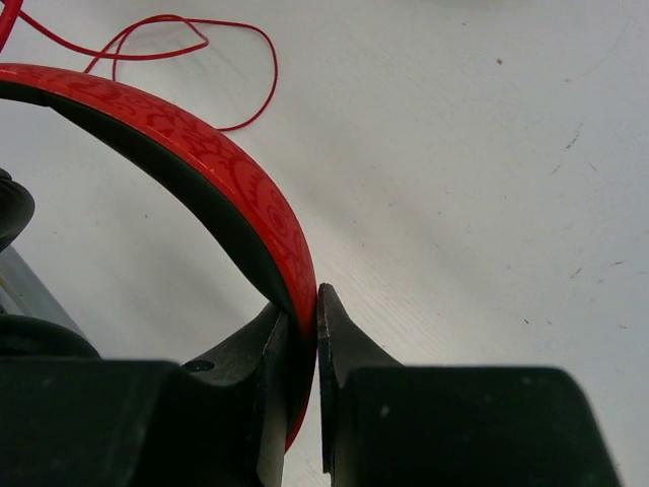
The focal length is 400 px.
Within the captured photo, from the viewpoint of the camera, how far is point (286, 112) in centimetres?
39.4

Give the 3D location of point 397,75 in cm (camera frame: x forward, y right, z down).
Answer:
(40.6, 7.4, -17.8)

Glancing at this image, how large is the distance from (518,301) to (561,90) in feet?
0.747

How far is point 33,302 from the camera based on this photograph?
1.157 feet

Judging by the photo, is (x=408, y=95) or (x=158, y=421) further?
(x=408, y=95)

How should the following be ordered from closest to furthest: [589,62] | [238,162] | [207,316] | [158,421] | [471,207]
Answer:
[158,421]
[238,162]
[207,316]
[471,207]
[589,62]

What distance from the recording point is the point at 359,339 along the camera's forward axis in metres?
0.098

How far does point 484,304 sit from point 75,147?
41.6 centimetres

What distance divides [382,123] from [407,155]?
0.041 meters

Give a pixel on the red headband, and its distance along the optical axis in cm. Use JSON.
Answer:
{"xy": [238, 187], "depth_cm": 10.4}

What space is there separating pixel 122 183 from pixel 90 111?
1.018ft

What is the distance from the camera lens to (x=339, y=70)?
1.328ft

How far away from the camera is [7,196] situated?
13.0 cm

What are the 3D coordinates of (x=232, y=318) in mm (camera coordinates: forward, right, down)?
(356, -83, 61)

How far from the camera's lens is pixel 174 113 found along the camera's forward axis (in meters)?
0.110

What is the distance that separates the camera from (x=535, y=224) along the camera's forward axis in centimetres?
38.2

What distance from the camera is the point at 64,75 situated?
103mm

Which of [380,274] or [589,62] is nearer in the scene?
[380,274]
